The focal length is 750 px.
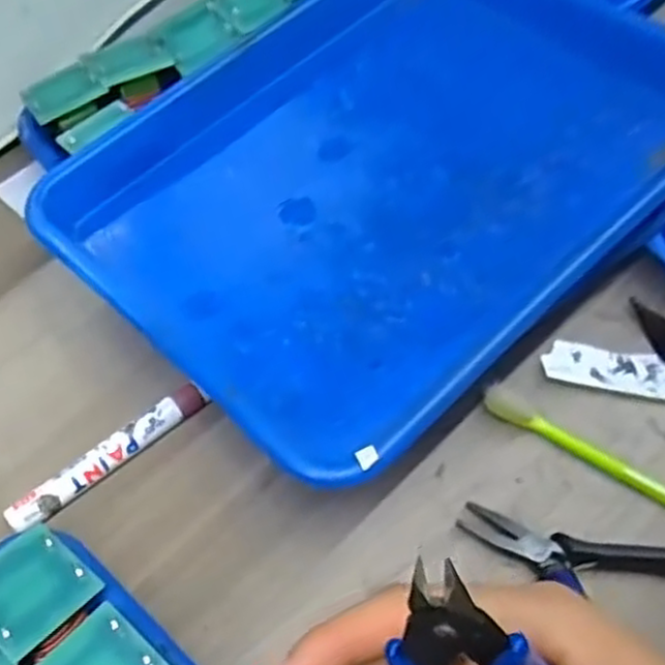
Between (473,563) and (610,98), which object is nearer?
(473,563)

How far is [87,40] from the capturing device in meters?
0.520

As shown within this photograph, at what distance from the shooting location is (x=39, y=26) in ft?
1.620

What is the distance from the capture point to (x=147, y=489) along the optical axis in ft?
1.222

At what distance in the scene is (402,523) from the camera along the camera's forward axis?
14.04 inches

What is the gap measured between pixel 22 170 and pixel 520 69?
31.9 centimetres

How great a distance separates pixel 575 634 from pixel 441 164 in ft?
1.059

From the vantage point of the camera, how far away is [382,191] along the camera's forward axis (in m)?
0.443

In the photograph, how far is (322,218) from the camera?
432 mm

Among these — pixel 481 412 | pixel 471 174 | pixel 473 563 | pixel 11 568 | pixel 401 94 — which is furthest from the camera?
pixel 401 94

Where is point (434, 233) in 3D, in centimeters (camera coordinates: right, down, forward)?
(5.4, -5.1, 42.2)

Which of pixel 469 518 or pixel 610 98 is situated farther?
pixel 610 98

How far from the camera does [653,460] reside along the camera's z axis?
0.374 m

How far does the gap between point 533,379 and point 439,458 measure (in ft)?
0.212

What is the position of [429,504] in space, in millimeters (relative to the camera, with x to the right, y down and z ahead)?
(47, 84, 363)

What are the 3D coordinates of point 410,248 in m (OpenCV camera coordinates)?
(0.040, -0.043, 0.416)

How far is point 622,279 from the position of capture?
0.430 m

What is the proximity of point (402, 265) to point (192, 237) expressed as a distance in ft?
0.379

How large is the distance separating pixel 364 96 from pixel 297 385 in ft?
0.700

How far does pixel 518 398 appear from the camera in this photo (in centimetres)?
38.7

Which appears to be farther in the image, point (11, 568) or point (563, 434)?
point (563, 434)

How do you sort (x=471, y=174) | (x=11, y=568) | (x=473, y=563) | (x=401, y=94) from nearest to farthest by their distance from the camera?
(x=11, y=568), (x=473, y=563), (x=471, y=174), (x=401, y=94)

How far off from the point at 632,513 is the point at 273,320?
7.74 inches
